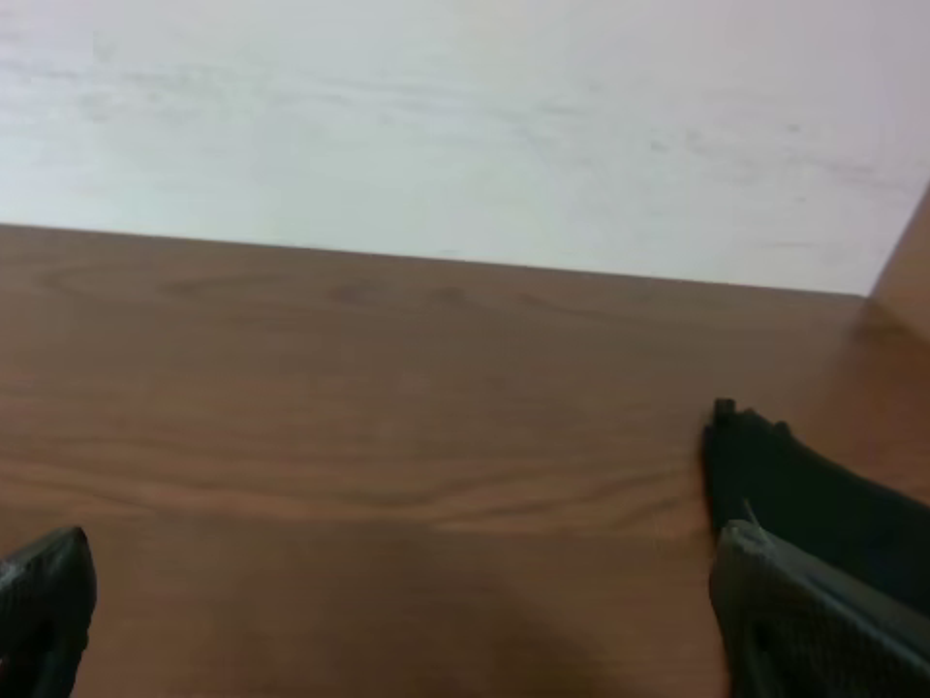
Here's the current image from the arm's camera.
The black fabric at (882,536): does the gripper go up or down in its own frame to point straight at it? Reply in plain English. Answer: For pointing at the black fabric at (882,536), the required vertical shift in gripper coordinates is down.
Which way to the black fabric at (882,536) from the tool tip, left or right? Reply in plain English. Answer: To reach the black fabric, the hand has to go right.
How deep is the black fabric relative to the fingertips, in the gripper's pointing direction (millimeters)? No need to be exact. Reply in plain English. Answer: Along where the gripper points, the separation between its tips and the black fabric is 205 mm.
